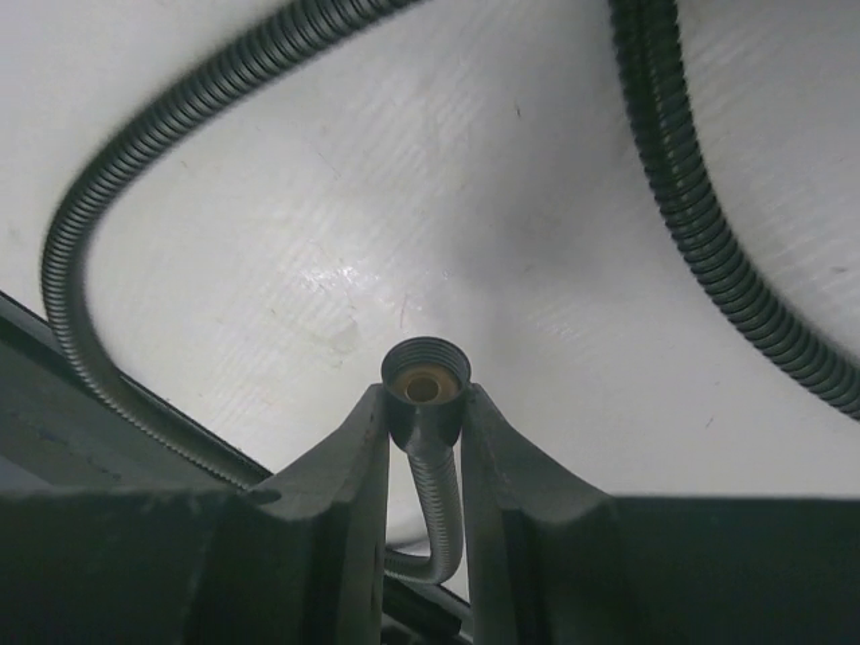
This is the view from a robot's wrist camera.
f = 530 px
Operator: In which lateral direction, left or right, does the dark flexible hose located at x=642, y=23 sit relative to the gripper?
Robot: right
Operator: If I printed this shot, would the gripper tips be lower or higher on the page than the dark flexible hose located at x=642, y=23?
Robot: lower
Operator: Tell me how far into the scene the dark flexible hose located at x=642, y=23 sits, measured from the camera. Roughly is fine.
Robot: 11 cm
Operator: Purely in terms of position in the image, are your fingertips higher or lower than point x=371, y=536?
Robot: higher
